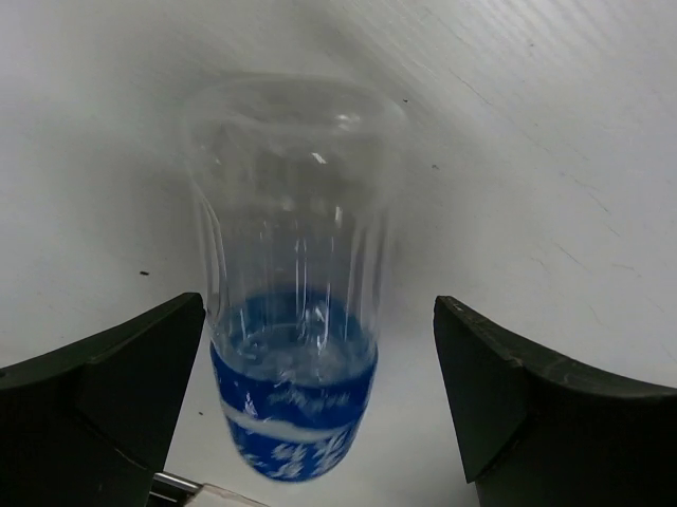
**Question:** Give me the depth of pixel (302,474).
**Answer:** 17 centimetres.

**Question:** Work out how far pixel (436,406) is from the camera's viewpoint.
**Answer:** 25 centimetres.

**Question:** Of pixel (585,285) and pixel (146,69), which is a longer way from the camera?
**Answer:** Pixel (585,285).

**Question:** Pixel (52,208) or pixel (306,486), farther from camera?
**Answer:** Pixel (306,486).

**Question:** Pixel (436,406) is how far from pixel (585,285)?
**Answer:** 11 centimetres.

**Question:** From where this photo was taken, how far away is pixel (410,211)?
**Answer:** 17 centimetres.

